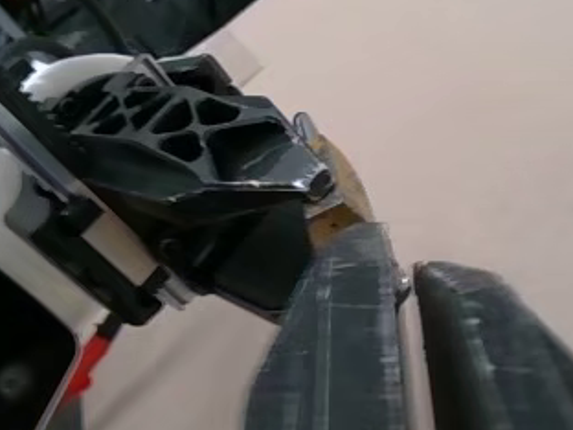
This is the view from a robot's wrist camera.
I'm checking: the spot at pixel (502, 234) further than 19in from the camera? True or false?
false
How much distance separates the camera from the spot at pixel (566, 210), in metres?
approx. 0.284m
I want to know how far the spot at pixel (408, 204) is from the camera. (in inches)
approx. 13.3in
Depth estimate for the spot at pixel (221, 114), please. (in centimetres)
approx. 16.5cm
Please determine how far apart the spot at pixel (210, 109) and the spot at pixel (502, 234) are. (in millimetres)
approx. 169mm
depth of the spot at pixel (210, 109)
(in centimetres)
approx. 16.5cm
